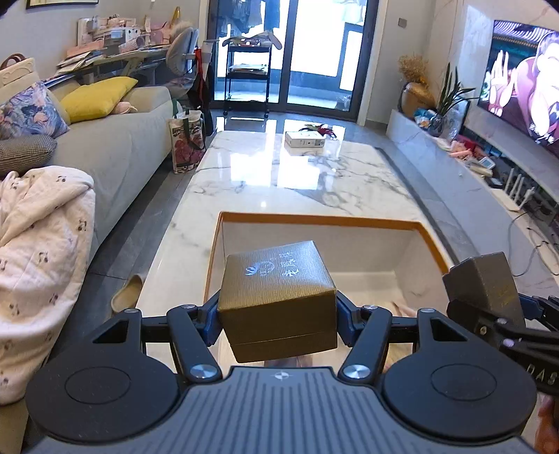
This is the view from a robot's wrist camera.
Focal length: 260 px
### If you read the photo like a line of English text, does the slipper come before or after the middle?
Before.

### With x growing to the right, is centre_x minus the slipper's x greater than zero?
Yes.

